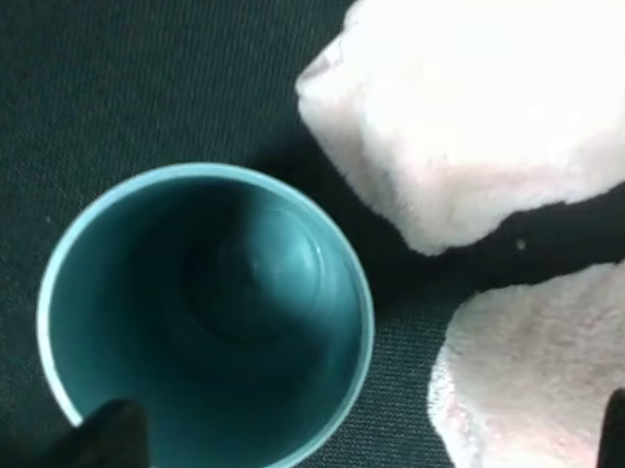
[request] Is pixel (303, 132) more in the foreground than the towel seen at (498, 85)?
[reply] No
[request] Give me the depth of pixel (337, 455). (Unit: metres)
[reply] About 0.280 m.
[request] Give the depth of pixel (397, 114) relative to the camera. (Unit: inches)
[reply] Depth: 8.1 in.
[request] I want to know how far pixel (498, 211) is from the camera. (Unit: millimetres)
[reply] The camera is 208 mm from pixel (498, 211).
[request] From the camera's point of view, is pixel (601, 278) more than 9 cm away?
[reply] Yes
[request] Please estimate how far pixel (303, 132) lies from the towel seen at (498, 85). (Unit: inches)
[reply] Looks like 3.2 in.
